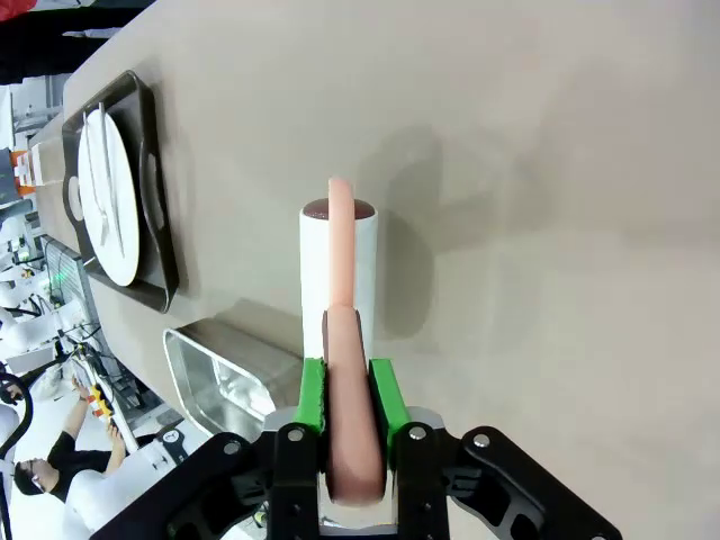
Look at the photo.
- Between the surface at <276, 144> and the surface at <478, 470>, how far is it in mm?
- 260 millimeters
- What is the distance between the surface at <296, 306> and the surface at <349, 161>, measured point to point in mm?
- 132 millimeters
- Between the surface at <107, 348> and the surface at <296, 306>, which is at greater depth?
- the surface at <107, 348>
